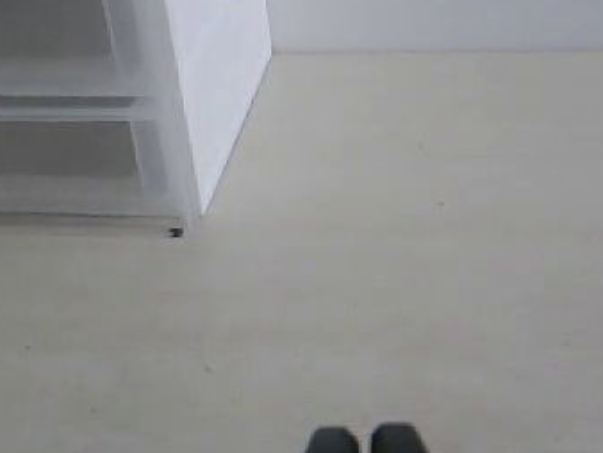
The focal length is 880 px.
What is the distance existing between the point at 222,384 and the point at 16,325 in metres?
0.114

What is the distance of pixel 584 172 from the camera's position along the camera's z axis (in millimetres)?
516

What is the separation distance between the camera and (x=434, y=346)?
399 mm

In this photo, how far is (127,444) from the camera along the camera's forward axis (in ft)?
1.203

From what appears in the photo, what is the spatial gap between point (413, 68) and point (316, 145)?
0.437ft

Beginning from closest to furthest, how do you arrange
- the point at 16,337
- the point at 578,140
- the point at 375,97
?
the point at 16,337
the point at 578,140
the point at 375,97

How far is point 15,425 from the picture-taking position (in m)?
0.382

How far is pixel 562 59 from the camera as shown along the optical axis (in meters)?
0.651

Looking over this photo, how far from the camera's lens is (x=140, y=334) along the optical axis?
1.396 ft

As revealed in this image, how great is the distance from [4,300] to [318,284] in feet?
0.518

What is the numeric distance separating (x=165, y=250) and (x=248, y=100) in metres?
0.173

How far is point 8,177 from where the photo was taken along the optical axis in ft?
1.642

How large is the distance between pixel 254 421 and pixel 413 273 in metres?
0.123

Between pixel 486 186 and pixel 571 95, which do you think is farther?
pixel 571 95

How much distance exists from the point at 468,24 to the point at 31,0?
0.336 m

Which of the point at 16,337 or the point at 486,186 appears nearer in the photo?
the point at 16,337

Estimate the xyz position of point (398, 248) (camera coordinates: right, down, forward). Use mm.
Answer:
(52, 12, 466)

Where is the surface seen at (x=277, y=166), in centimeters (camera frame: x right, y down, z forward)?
(-1.5, -3.7, 55.0)

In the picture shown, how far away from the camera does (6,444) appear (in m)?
0.374

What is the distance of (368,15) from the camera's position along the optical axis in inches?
26.25

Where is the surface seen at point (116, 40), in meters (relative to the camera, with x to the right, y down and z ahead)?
(-0.091, -0.092, 0.449)

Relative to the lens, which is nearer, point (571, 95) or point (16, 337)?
point (16, 337)

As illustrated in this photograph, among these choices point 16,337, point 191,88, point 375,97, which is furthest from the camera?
point 375,97
